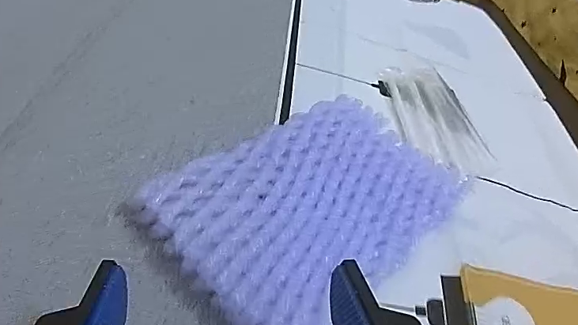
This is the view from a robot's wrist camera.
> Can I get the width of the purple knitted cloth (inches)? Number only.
3.1
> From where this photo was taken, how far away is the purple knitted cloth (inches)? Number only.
6.9
